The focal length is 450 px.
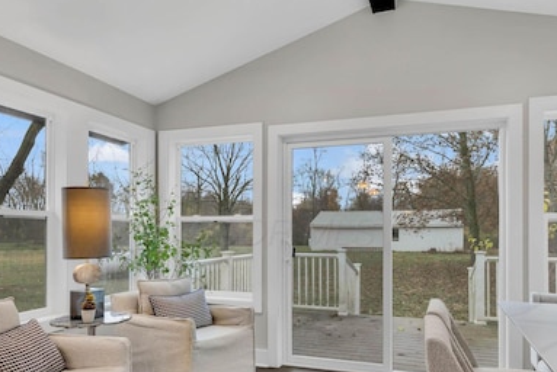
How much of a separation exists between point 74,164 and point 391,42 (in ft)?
8.94

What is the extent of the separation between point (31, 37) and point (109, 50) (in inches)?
21.2

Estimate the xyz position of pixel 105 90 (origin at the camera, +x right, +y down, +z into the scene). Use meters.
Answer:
(-1.46, -0.79, 3.94)

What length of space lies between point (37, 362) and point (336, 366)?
97.7 inches

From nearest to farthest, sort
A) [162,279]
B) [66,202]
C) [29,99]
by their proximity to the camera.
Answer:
[66,202] → [29,99] → [162,279]

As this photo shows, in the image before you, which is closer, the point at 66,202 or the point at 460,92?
the point at 66,202

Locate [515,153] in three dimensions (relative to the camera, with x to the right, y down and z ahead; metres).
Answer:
(1.77, -0.24, 3.40)

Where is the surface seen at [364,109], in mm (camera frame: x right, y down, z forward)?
(720, -626, 3857)

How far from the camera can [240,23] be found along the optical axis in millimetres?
3655

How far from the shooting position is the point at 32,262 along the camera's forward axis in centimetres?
330

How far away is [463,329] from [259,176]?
115 inches

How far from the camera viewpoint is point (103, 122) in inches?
153

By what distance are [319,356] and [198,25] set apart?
2918 millimetres

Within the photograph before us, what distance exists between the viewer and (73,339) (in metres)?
2.47

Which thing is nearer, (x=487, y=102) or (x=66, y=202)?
(x=66, y=202)

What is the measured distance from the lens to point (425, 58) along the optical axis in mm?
3715

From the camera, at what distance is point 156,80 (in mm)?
4126

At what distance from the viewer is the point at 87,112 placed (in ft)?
12.2

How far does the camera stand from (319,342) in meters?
3.95

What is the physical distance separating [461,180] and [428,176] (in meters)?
0.35

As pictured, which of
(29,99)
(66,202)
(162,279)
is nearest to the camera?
(66,202)

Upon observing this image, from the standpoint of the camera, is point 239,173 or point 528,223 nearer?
point 528,223

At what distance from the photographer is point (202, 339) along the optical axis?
10.1 feet
